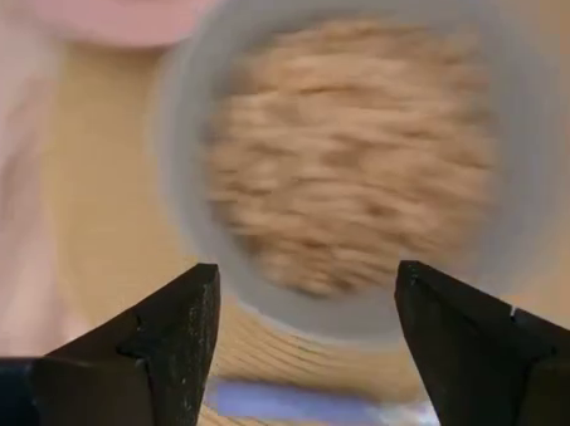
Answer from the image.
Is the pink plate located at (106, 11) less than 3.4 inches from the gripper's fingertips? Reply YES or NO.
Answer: NO
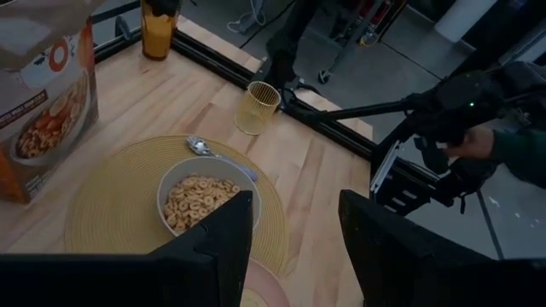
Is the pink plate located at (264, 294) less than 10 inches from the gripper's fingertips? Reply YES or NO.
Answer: NO
